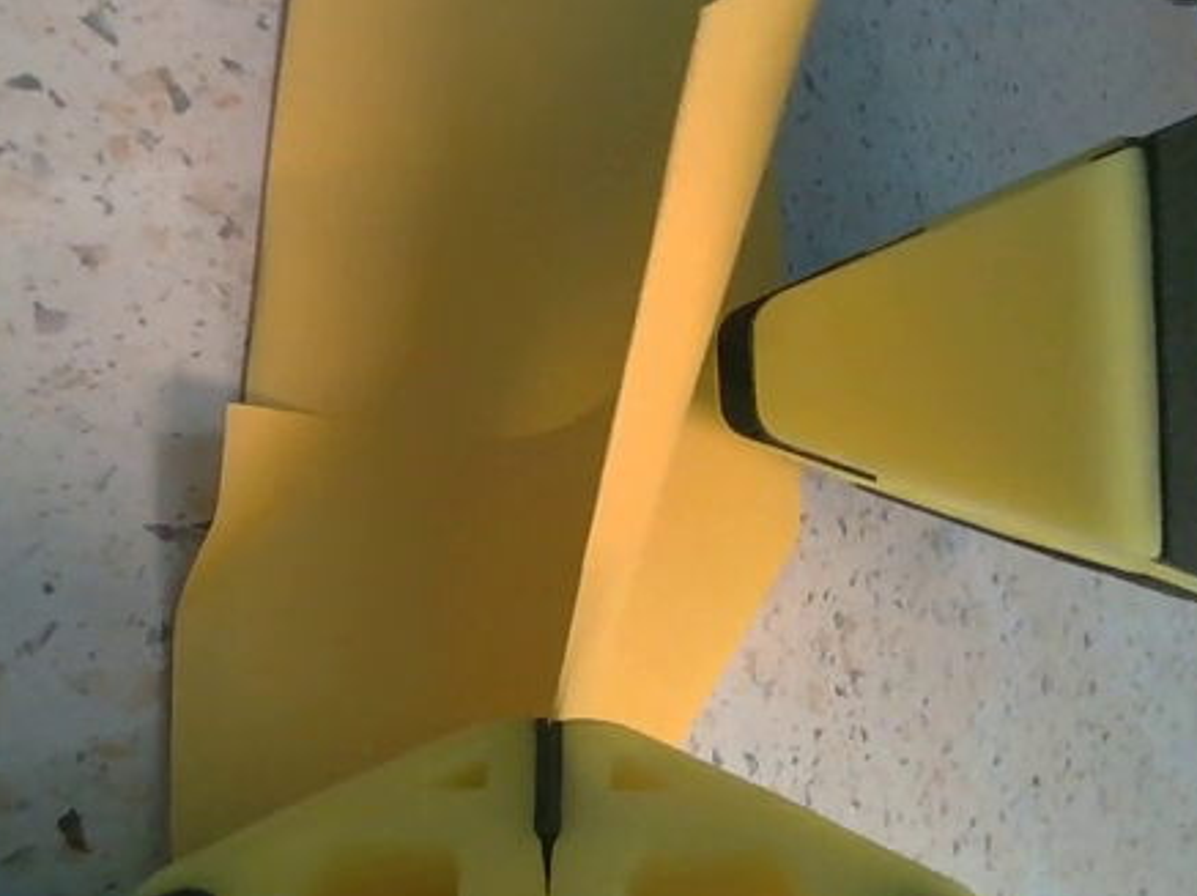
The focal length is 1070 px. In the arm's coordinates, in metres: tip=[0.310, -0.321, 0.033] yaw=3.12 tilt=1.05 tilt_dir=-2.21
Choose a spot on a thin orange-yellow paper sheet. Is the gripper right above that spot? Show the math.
Thin orange-yellow paper sheet: at (497, 511)
Going straight down, the gripper lands at: (393, 771)
Error right in the image ≈ 0.008 m
Error up in the image ≈ 0.027 m
Image right, in the arm's axes = (cos(yaw), sin(yaw)) = (cos(3.12), sin(3.12)) = (-1.000, 0.022)
Image up, in the arm's axes = (-sin(yaw), cos(yaw)) = (-0.022, -1.000)
Move = error right × image right + error up × image up = 0.008 × (-1.000, 0.022) + 0.027 × (-0.022, -1.000) = (-0.009, -0.027) m
New position = tip + move = (0.310, -0.321) + (-0.009, -0.027) = (0.301, -0.348) m
Distance to move = √((-0.009)² + (-0.027)²) = 0.028 m
Lined up (within 0.02 m)? 0.028 ≥ 0.02, so no
